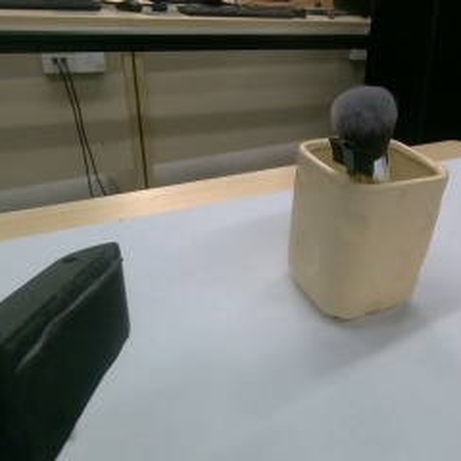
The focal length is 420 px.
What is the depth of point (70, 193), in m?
1.382
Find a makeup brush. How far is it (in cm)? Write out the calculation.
Pixel: (363, 108)
Edge pixels: (337, 133), (390, 133)
Apparent span = 390 - 337 = 53 px
Real span ~ 2.8 cm
Distance = focal length * real span / apparent span = 420 * 2.8 / 53 = 22.2 cm
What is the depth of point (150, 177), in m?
1.535
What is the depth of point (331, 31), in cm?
121.4
